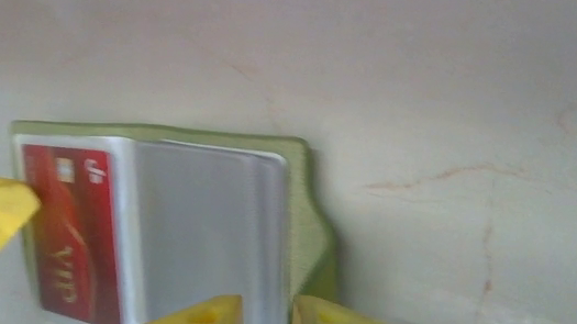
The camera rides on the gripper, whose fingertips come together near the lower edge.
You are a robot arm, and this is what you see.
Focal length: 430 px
Along the gripper's pointing direction, the red credit card at <69, 178> lies ahead of the fingertips by 100 millimeters.
Taken left-right from the claw, the red credit card at <69, 178> is located 89 millimeters left.
